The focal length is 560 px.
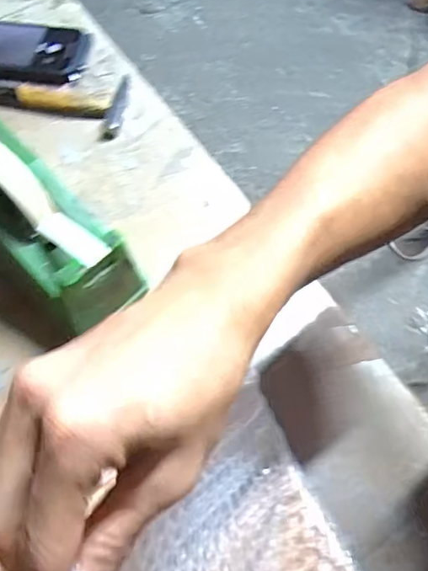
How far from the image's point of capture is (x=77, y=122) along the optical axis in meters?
0.576

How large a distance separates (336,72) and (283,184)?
5.260 ft

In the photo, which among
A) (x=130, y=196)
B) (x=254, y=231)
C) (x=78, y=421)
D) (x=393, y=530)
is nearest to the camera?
(x=78, y=421)

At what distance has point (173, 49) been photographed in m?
1.757

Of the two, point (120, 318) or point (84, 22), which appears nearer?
point (120, 318)

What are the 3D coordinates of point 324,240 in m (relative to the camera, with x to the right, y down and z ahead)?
(0.049, -0.021, 0.249)

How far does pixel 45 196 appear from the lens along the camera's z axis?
0.417 m

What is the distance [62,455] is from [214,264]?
3.71 inches

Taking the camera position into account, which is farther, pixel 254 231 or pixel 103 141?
pixel 103 141

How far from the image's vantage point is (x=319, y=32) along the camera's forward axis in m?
1.781

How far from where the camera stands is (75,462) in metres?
0.177

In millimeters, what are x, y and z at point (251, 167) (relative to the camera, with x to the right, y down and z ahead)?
(106, -340, 1547)

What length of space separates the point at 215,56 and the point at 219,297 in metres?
1.705

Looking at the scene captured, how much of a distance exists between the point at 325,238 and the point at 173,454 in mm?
112

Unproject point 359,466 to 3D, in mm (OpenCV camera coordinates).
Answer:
(105, 129, 433)

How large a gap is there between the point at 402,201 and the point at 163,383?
15.6 centimetres

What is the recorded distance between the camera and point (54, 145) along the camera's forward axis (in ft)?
1.866

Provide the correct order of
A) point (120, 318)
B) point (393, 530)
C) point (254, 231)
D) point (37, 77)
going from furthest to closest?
point (37, 77) > point (393, 530) > point (254, 231) > point (120, 318)

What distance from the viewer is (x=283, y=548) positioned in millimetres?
373

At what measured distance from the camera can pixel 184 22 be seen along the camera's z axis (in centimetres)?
182.6

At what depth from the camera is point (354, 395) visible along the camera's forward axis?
45.4 centimetres

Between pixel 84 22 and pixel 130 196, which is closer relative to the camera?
pixel 130 196

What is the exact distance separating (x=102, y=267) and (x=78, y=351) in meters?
0.212
